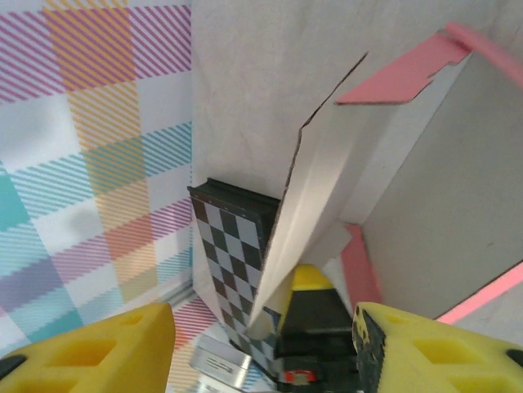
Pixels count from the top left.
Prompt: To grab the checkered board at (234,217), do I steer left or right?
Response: left

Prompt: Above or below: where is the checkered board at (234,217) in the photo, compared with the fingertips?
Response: above

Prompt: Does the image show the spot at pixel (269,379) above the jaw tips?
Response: no

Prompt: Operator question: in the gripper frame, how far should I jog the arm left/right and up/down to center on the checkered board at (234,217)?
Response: 0.034 m left, then 0.148 m down

